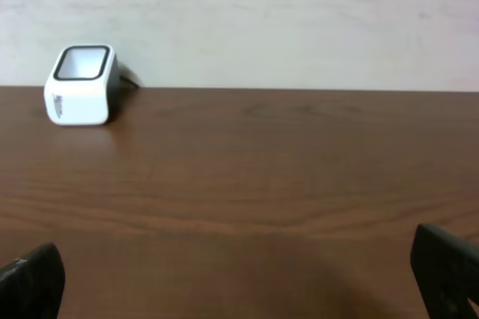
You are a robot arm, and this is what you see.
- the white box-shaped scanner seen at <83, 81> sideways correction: 20.4 cm left
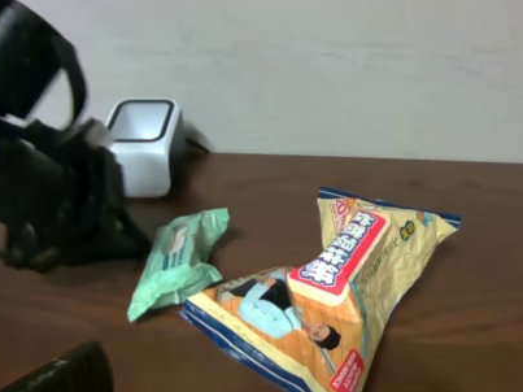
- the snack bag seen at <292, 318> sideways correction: 1.7 cm left
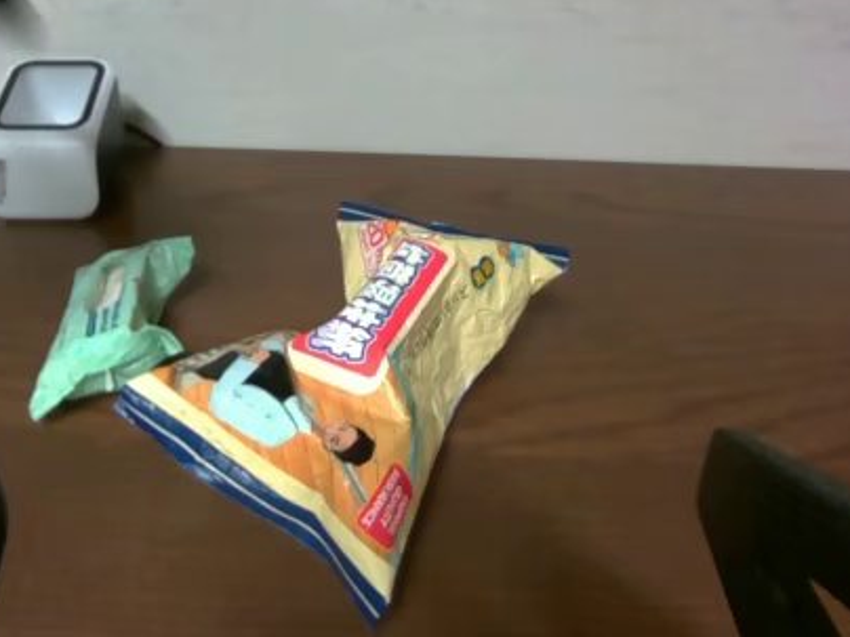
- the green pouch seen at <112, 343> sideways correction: 11.1 cm left
